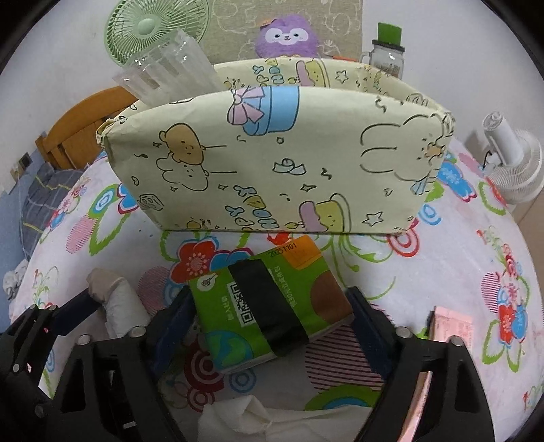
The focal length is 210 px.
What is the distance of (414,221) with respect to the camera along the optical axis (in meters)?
0.145

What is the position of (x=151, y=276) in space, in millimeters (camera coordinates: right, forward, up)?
(-88, 135, -32)

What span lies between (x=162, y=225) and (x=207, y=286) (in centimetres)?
7.8

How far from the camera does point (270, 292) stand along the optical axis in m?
0.099

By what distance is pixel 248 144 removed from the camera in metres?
0.084

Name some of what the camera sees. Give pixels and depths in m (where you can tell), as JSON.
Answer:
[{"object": "jar", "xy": [387, 58]}, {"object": "pink packet", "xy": [448, 326]}, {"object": "clear plastic cup", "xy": [166, 78]}, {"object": "pale yellow cartoon-print storage box", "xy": [272, 170], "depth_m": 0.096}, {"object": "green tissue pack", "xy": [272, 303], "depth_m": 0.096}, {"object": "white cloth", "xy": [282, 422]}]

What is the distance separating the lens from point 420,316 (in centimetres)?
10.2

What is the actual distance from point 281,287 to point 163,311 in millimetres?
58

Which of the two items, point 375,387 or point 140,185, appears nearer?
point 375,387

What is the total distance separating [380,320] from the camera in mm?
76

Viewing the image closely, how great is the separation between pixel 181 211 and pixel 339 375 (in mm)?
139

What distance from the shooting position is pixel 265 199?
11.4cm

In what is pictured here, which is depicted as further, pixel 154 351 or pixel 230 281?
pixel 230 281

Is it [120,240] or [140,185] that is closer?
[140,185]

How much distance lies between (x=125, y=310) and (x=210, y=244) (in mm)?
77

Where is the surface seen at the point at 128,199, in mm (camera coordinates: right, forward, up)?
(-160, 194, 38)

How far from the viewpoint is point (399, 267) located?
124 mm

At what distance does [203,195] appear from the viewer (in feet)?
0.380
